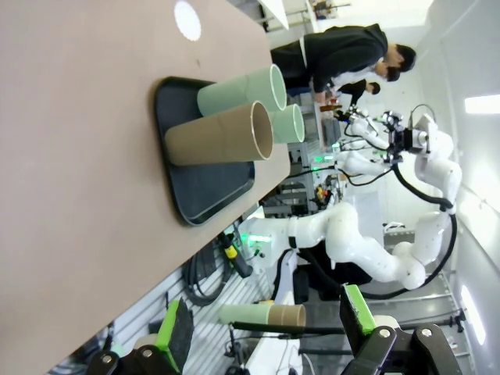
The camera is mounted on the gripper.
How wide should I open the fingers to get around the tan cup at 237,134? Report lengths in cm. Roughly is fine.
7 cm.
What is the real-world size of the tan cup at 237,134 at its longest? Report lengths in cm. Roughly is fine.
16 cm.
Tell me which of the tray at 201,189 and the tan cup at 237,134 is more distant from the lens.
The tray.
